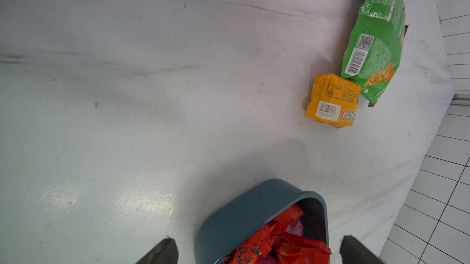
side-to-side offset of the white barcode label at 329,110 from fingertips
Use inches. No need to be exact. It's 4 inches right.
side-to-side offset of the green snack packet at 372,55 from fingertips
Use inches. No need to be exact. It's 6 inches right.
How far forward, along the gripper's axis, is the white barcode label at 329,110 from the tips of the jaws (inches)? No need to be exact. Estimated 6 inches.
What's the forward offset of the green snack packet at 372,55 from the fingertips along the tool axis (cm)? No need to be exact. I'd say 18 centimeters.
